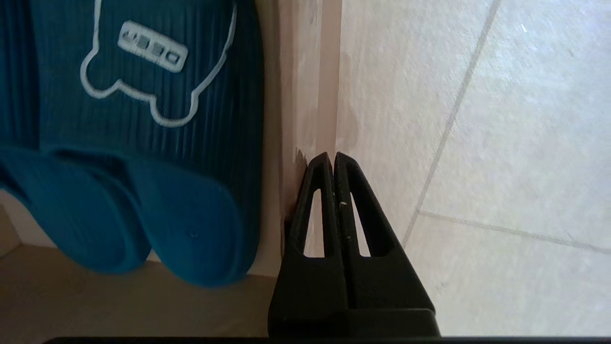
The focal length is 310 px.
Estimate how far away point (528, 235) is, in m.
0.227
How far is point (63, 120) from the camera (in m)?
0.169
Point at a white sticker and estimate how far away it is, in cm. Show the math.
Position in the image: (143, 42)
Endpoints: (120, 31), (184, 61)
Apparent size = √((184 − 120)² + (61 − 31)²) = 71 px
Real size ≈ 3.4 cm
Distance = focal length × real size ÷ apparent size = 310 × 3.4 ÷ 71 = 14.8 cm
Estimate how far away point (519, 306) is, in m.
0.263
